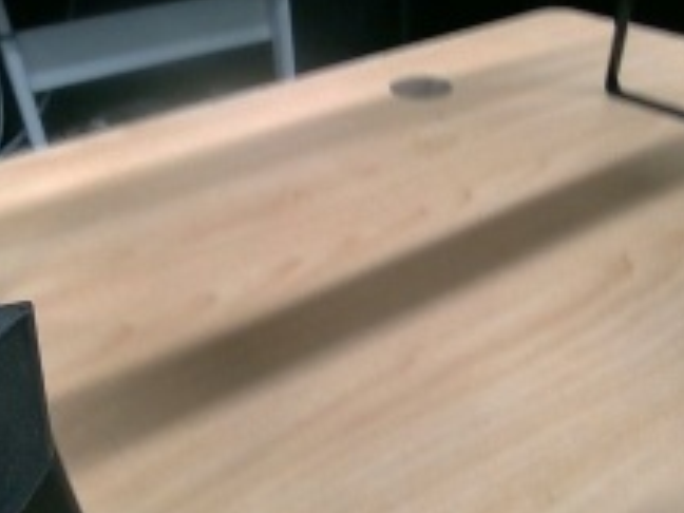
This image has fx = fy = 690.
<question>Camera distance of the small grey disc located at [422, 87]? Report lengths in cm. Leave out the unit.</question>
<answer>55.1</answer>
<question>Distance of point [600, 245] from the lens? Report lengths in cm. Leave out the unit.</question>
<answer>35.5</answer>
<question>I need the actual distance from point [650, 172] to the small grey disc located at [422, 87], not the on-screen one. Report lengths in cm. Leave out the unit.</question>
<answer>19.7</answer>
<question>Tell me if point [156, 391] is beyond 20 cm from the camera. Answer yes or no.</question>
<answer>yes</answer>
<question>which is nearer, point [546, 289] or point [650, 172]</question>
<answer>point [546, 289]</answer>
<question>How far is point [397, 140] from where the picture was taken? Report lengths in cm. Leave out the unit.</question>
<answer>46.7</answer>
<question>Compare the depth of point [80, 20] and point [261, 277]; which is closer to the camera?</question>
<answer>point [261, 277]</answer>
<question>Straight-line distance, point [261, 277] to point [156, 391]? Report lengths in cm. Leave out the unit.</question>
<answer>8.7</answer>
